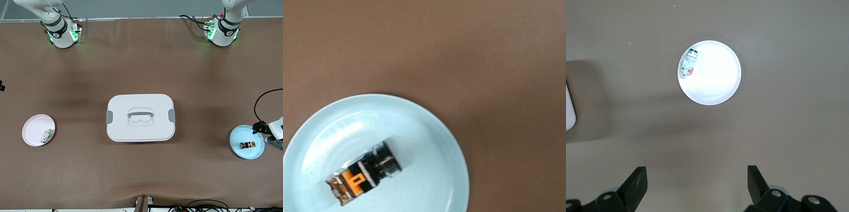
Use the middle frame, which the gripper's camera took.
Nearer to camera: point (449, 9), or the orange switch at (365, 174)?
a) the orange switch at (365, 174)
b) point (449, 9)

a

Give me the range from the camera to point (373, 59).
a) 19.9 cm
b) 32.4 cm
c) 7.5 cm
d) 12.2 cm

b

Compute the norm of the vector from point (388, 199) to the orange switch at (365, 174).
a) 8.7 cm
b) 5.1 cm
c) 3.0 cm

b

